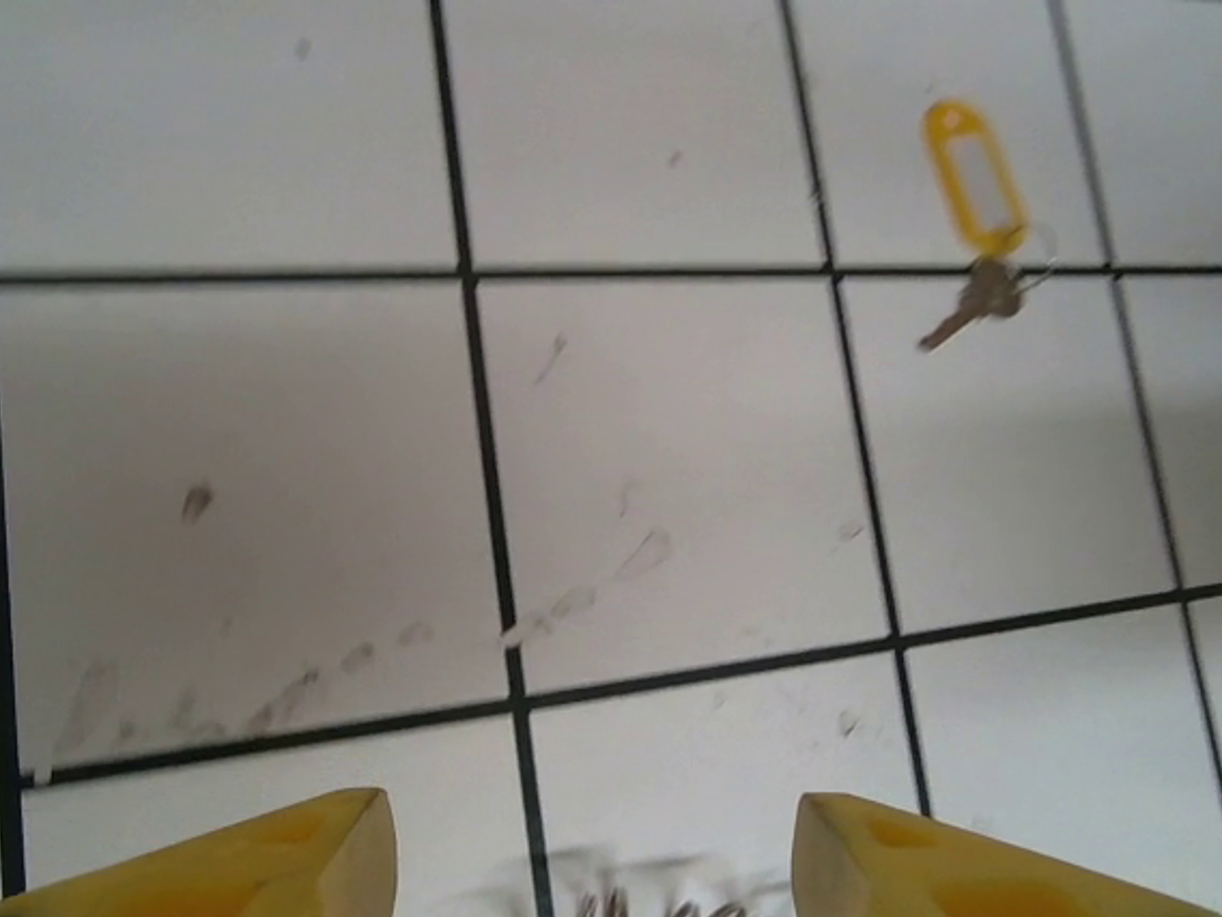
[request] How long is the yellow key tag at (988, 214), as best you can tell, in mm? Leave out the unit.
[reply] 50
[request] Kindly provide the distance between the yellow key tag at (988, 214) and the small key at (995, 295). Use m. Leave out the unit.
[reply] 0.025
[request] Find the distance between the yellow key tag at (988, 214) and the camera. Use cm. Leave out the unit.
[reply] 24.8
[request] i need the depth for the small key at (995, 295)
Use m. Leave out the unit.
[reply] 0.243
